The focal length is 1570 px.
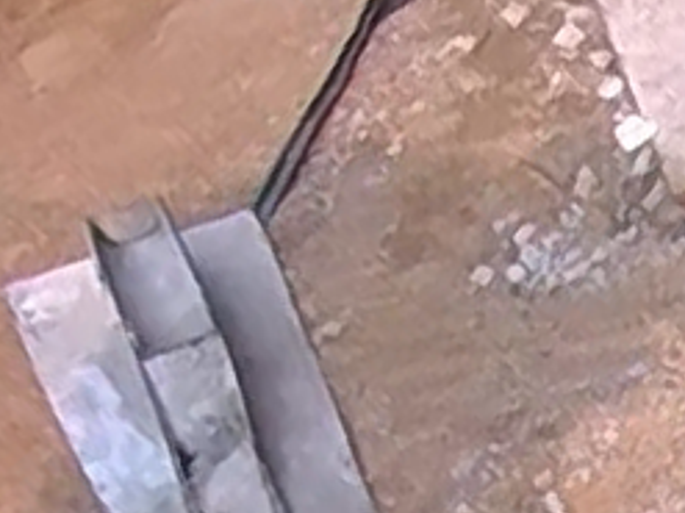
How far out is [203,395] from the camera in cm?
56.2

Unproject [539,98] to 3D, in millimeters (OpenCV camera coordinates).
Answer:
(90, -73, 722)

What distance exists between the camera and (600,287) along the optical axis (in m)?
0.627

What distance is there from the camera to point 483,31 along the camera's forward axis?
2.542 feet

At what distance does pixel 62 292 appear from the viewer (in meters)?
0.659

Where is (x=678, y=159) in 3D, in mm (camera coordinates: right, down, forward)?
(136, -40, 628)

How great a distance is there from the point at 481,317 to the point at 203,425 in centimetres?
12.4

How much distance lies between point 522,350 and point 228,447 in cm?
12.1

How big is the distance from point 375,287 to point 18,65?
0.295 meters

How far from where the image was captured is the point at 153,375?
1.835 feet

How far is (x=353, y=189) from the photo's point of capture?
693 mm

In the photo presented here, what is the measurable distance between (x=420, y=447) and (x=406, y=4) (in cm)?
30.4

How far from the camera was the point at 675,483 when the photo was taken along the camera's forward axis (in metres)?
0.547

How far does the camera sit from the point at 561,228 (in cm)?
64.7

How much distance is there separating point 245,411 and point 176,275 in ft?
0.202

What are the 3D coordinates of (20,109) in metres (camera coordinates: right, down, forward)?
(-0.152, -0.071, 0.801)

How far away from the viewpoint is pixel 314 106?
743mm
